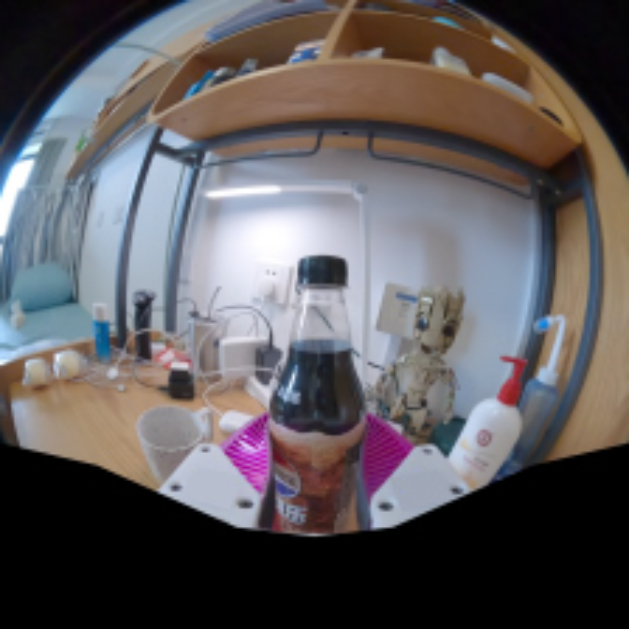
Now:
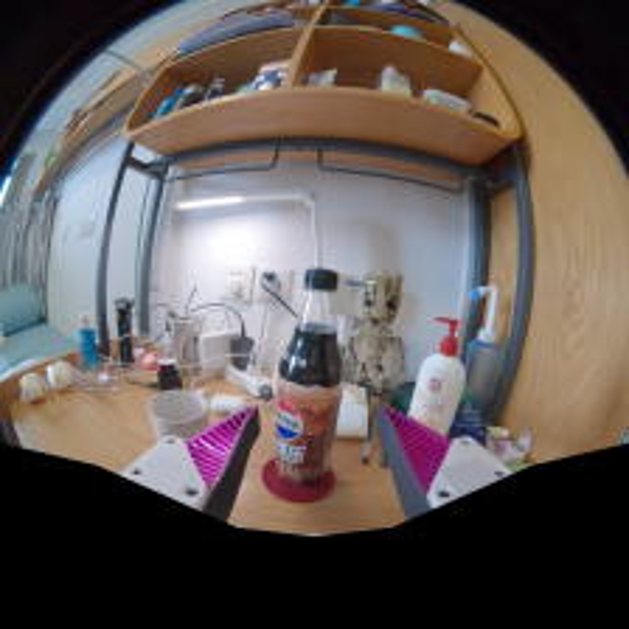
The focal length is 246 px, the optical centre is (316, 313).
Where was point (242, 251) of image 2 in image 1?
[280, 248]
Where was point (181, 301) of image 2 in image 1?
[206, 300]
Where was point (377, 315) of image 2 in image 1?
[430, 343]
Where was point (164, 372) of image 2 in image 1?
[175, 377]
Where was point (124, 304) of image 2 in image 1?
[143, 298]
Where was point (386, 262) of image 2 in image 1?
[444, 274]
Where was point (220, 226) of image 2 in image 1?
[256, 218]
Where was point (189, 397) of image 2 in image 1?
[189, 416]
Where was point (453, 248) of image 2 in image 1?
[518, 264]
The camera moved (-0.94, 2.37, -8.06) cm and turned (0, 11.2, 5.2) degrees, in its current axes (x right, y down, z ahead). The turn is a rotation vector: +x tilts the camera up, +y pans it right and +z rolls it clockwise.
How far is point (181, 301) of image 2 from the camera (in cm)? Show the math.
Same point in image 1: (206, 300)
Lens distortion: too large to triangulate
Depth by eye ~ 60.1 cm
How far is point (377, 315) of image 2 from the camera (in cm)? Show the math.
Same point in image 1: (430, 343)
Lens distortion: too large to triangulate
Depth by eye ~ 39.5 cm
